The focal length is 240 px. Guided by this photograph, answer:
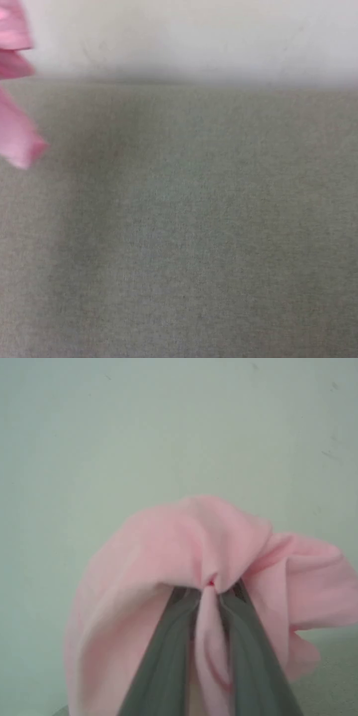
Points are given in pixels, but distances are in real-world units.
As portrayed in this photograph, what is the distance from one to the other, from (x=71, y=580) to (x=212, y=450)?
33.7 centimetres

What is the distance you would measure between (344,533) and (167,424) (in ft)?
1.175

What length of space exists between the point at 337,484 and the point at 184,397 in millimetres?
281

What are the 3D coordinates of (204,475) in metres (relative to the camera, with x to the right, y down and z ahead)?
(0.040, -0.097, 0.386)

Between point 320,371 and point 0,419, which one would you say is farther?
point 0,419

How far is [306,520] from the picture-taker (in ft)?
1.327

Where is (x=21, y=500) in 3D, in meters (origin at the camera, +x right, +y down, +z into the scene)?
(-0.244, -0.058, 0.419)

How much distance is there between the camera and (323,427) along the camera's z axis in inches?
13.53

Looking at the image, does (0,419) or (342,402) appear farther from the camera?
(0,419)

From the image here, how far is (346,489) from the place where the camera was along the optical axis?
0.378 m

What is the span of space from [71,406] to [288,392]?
31.1cm

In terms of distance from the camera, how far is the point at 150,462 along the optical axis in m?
0.384

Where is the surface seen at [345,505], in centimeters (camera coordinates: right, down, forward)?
(28.8, -5.5, 38.9)

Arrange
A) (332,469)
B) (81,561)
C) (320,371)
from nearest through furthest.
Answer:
(320,371) → (332,469) → (81,561)

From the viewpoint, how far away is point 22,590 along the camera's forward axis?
0.489 m

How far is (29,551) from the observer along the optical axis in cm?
45.4

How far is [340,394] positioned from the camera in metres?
0.324

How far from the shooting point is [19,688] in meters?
0.604

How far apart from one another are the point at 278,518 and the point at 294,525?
32mm

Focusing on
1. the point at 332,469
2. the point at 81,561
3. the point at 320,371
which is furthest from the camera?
the point at 81,561

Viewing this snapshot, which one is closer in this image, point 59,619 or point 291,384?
point 291,384

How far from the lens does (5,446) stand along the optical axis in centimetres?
38.8

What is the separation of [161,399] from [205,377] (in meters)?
0.070
